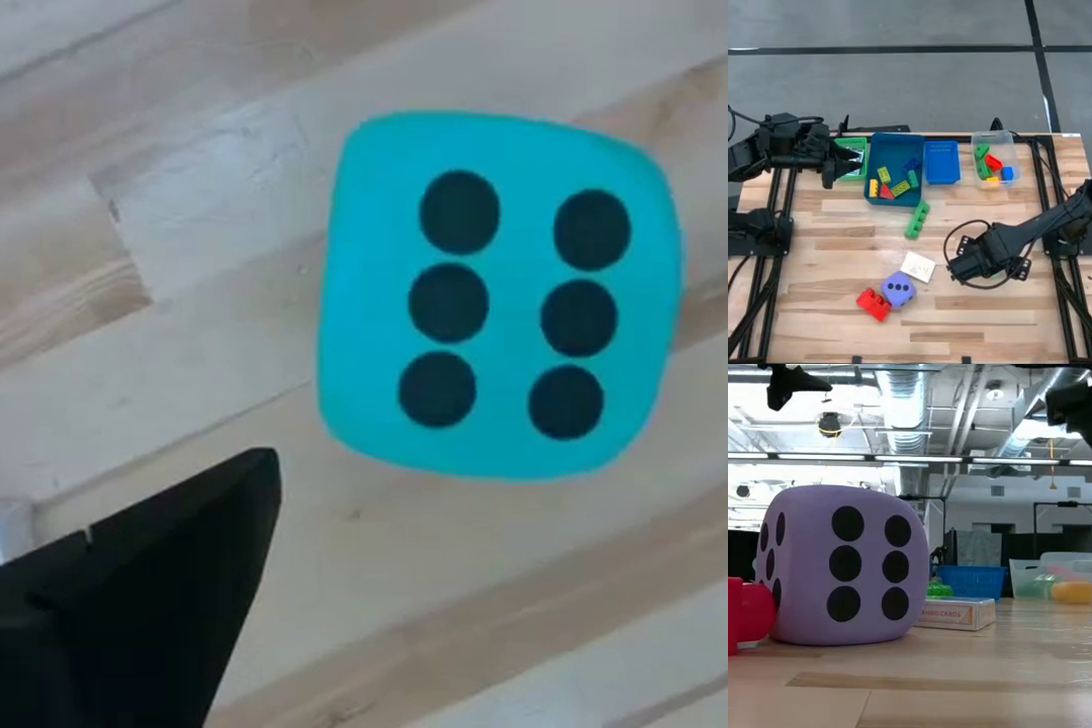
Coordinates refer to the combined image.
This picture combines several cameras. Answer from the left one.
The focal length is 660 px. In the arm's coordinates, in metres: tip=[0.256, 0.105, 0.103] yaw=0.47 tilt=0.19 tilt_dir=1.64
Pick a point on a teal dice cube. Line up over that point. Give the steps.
Teal dice cube: at (498, 293)
Spot straight below the gripper: (493, 419)
Error right in the picture ≈ 0.001 m
Error up in the picture ≈ 0.028 m
Picture right, in the arm's axes = (cos(yaw), sin(yaw)) = (cos(0.47), sin(0.47)) = (0.892, 0.453)
Picture up, in the arm's axes = (-sin(yaw), cos(yaw)) = (-0.453, 0.892)
Move = error right × picture right + error up × picture up = 0.001 × (0.892, 0.453) + 0.028 × (-0.453, 0.892) = (-0.012, 0.025) m
Goal = tip + move = (0.256, 0.105) + (-0.012, 0.025) = (0.244, 0.130) m
Distance to move = √((-0.012)² + 0.025²) = 0.028 m
Already lined up (within 0.02 m)? 0.028 ≥ 0.02, so no
